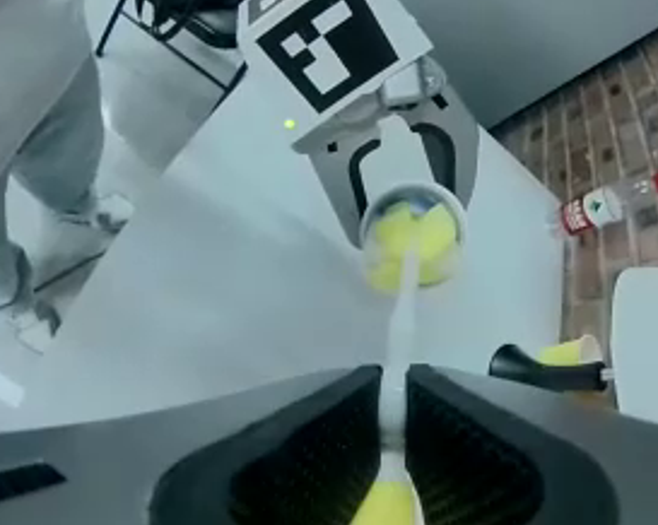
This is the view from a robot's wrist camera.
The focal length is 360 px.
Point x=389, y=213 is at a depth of 238 millimeters.
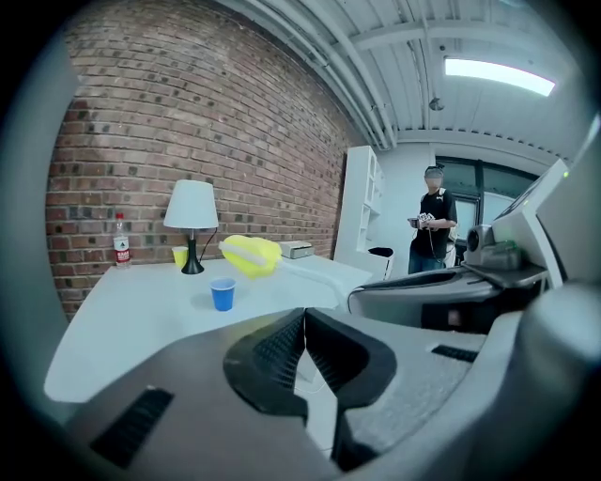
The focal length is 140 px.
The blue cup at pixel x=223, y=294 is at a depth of 320 millimeters.
